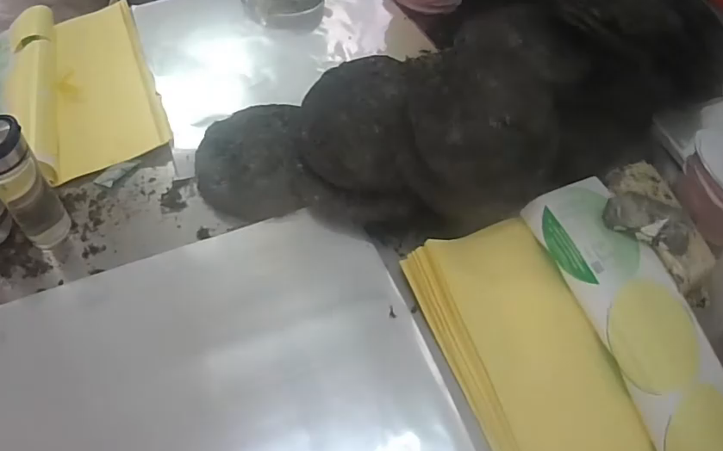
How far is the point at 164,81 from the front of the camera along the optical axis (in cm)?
80.2

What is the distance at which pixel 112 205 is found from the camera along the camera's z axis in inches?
26.14

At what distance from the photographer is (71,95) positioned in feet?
2.491

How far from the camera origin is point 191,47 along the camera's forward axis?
2.846 ft

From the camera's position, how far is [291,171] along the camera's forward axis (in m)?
0.694

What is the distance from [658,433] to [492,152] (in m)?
0.399

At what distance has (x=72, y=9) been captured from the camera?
5.557 ft

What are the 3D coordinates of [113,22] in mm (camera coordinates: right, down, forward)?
(-454, -409, 893)

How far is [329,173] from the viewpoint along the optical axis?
682 millimetres

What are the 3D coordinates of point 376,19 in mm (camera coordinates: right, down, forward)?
(47, -397, 976)

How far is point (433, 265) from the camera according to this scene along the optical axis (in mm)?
630

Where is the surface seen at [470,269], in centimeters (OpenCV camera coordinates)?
(13.5, 5.0, 63.3)

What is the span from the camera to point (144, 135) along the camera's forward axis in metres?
0.724
